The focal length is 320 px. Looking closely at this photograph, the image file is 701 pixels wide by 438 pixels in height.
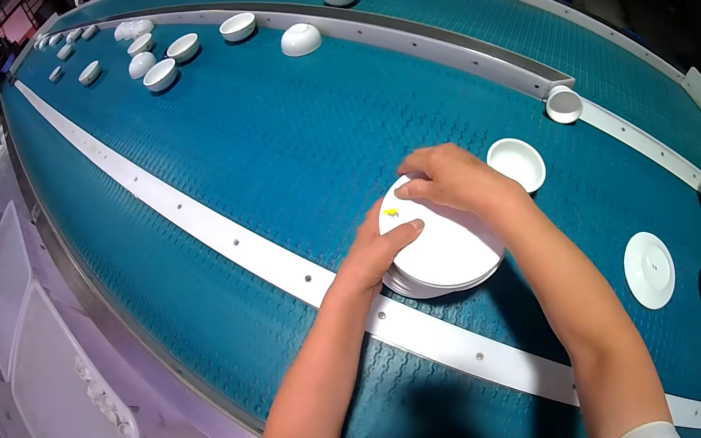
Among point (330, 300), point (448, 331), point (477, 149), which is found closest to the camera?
point (330, 300)

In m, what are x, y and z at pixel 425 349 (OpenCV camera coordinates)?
(0.099, 0.176, 0.400)

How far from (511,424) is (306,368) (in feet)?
0.98

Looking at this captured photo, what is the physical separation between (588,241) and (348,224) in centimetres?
40.3

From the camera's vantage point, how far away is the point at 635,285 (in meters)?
0.38

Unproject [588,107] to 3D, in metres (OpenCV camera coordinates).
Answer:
(0.522, -0.256, 0.537)

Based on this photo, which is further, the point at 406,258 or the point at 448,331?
the point at 448,331

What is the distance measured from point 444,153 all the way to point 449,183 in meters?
0.04

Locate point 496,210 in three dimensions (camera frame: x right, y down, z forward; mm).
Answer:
(139, -8, 285)

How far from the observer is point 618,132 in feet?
1.67

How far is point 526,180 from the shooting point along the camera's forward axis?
0.43 meters

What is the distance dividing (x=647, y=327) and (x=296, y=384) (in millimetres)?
564

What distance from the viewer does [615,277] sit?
39.9cm

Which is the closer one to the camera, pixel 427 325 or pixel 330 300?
pixel 330 300

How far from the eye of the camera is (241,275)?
47.6 centimetres

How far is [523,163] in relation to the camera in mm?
445

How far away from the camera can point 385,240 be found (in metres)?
0.34

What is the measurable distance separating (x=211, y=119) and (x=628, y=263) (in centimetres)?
87.2

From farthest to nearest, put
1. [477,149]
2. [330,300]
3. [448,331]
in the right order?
[477,149]
[448,331]
[330,300]

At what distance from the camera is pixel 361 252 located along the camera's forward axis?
0.34 meters

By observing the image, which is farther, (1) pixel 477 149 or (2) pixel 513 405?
(1) pixel 477 149

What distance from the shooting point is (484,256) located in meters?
0.33

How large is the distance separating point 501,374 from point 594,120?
56.5cm
